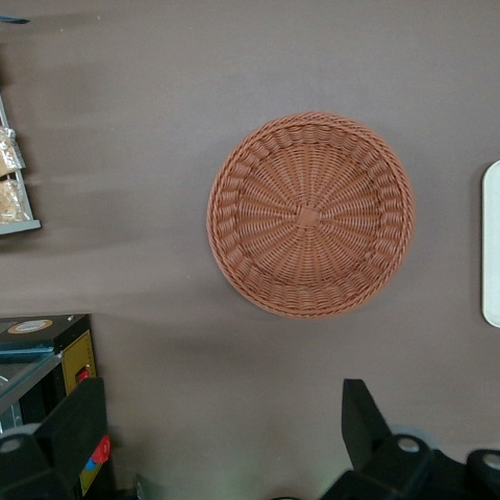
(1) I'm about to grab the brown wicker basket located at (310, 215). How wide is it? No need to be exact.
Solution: It's about 29 centimetres across.
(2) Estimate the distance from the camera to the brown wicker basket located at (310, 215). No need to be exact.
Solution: 62 centimetres from the camera.
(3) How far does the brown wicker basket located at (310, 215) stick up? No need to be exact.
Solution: Its top is 6 centimetres up.
